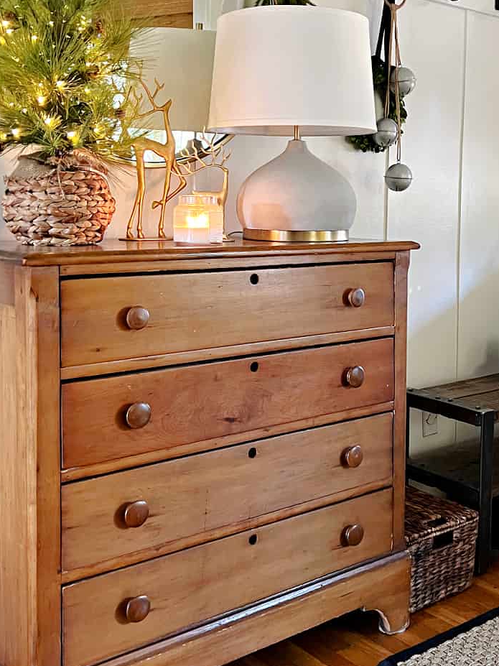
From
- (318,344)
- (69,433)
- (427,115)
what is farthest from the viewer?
(427,115)

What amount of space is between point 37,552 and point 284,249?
2.59 ft

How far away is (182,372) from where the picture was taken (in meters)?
1.79

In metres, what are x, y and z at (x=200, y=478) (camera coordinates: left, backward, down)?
(0.10, -1.85, 0.30)

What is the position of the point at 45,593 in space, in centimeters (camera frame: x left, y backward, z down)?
(37, -167, 48)

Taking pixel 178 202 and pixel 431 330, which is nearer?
pixel 178 202

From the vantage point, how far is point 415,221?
9.51ft

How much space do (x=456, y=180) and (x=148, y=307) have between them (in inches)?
66.0

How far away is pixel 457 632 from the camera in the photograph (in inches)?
88.0

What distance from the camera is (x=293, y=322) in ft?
6.43

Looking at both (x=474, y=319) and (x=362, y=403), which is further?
(x=474, y=319)

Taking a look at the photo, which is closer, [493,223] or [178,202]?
[178,202]

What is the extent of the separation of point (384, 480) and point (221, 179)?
93 cm

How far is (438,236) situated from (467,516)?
1.01 meters

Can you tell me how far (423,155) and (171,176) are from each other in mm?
1048

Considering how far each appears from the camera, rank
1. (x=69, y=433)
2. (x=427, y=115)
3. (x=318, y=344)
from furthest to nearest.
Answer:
(x=427, y=115) → (x=318, y=344) → (x=69, y=433)

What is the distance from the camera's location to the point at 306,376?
6.56 feet

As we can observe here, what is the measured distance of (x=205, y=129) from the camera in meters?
2.17

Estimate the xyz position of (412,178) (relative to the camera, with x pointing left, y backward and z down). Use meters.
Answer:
(-0.56, -2.84, -0.53)

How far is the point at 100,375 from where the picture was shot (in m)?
1.68

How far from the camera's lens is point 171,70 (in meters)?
2.15

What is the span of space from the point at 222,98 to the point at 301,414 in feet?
2.50

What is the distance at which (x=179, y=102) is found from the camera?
7.10ft
